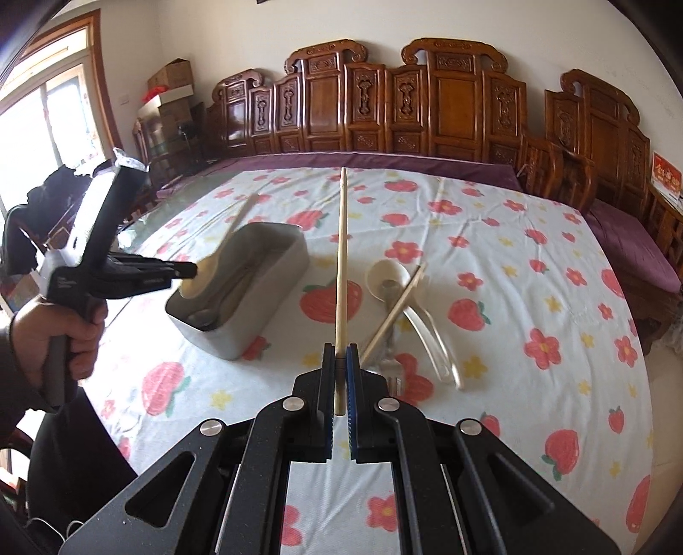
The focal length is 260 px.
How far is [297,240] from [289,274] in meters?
0.046

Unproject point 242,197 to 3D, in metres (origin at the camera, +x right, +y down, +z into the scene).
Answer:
(-0.266, -0.247, 0.651)

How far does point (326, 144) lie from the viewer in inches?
51.55

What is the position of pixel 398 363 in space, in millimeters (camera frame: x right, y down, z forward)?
(55, 71, 237)

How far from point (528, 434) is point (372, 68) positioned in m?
1.491

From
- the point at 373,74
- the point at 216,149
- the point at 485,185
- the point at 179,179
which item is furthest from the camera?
the point at 216,149

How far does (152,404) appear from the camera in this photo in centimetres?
23.7

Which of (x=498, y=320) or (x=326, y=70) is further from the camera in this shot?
(x=326, y=70)

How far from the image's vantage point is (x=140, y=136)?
1316 mm

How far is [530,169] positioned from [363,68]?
942 millimetres

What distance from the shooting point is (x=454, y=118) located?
956mm

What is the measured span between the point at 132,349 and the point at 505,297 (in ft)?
1.768

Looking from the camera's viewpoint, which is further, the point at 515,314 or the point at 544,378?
the point at 515,314

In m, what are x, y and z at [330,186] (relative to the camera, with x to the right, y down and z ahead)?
(-0.024, -0.249, 0.610)

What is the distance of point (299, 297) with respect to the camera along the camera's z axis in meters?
0.343

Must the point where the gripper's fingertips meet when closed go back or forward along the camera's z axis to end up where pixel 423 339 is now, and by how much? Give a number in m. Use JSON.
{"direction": "forward", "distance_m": 0.119}

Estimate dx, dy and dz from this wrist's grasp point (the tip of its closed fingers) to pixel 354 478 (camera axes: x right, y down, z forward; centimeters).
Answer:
(1.1, 12.2, 4.9)

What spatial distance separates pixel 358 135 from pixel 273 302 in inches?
47.87

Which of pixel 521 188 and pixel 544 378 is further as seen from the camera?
pixel 521 188

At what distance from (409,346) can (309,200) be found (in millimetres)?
415

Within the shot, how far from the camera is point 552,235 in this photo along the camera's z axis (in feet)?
1.256

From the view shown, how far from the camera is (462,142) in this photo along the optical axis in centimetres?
99.8

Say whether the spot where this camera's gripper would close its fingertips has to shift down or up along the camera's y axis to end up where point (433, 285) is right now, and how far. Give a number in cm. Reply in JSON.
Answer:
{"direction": "up", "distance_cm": 4.0}

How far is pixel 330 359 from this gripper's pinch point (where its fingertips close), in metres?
0.022

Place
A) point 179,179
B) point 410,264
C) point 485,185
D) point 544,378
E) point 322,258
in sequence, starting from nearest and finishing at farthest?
point 544,378, point 410,264, point 322,258, point 485,185, point 179,179

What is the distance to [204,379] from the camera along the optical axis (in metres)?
0.262

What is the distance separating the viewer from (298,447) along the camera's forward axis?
0.219 ft
